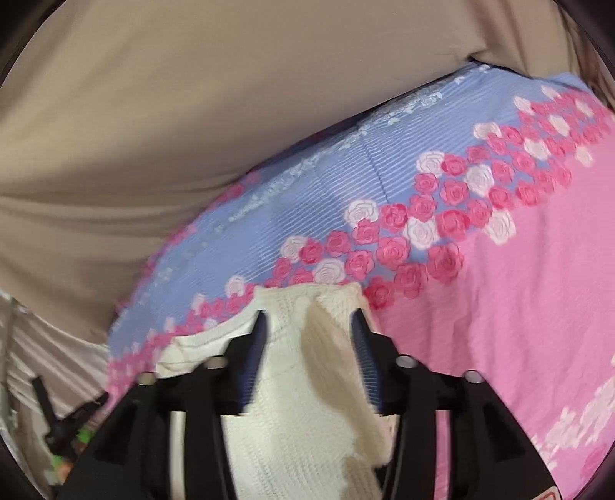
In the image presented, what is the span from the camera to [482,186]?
17.9 centimetres

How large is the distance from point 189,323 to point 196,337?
0.148 ft

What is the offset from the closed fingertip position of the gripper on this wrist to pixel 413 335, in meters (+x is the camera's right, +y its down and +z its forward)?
(0.085, 0.027, 0.046)

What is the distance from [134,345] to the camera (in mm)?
438

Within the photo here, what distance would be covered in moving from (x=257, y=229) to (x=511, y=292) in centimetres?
31.5

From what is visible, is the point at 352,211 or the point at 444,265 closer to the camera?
the point at 444,265

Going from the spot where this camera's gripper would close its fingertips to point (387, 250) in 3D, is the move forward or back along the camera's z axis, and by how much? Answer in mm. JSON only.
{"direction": "forward", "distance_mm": 88}

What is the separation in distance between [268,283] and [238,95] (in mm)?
234

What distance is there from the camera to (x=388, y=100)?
0.953 ft

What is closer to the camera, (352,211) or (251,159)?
(352,211)

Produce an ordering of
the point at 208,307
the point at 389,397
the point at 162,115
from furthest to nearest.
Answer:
the point at 208,307 → the point at 162,115 → the point at 389,397

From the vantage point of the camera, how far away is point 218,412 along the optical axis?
0.056 metres

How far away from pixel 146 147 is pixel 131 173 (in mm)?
71

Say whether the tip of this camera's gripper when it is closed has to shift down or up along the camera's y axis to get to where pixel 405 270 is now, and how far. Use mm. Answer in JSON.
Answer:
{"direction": "up", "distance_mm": 25}

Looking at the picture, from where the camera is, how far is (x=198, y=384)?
2.48 inches

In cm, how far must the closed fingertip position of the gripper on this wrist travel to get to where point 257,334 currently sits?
3.8

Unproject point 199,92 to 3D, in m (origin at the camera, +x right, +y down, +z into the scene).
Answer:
(-0.127, -0.192, 0.205)

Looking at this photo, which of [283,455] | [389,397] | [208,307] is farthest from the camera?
[208,307]

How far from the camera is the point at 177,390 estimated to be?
65 millimetres

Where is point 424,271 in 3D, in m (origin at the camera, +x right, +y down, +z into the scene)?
(0.100, 0.012, 0.190)

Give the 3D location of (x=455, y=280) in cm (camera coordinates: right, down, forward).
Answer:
(12.3, 1.9, 17.2)

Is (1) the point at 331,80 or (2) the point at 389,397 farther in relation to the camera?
(1) the point at 331,80

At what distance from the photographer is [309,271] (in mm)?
258

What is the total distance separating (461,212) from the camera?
0.611 feet

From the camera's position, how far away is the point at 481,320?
148mm

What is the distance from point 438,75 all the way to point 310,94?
19.4cm

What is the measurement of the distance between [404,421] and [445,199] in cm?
21.0
